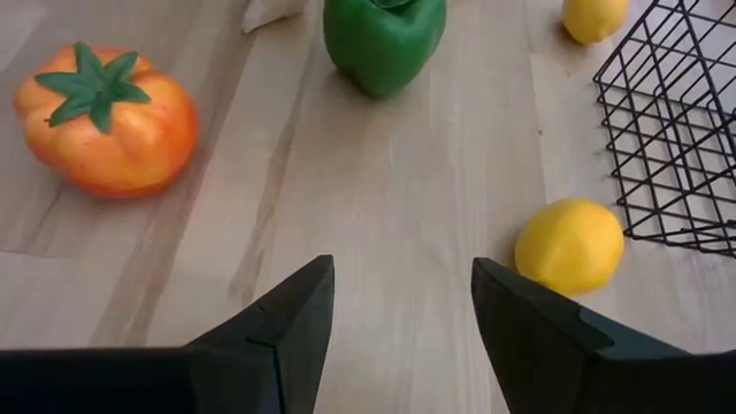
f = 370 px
How much must you move, and which ways, to put your fingers on the green pepper? Report lengths in centimetres. Roughly is fine. Tell me briefly. Should be 0 cm left, 8 cm up and 15 cm forward.
what's the forward distance to the lemon located at (568, 252) from the fingertips along the gripper's axis
Report lengths in centimetres. Roughly is fine. Answer in a sentence. The lemon located at (568, 252) is 9 cm ahead.
Is the lemon located at (568, 252) right of the gripper or left of it? Tell me briefly. Right, judging by the image.
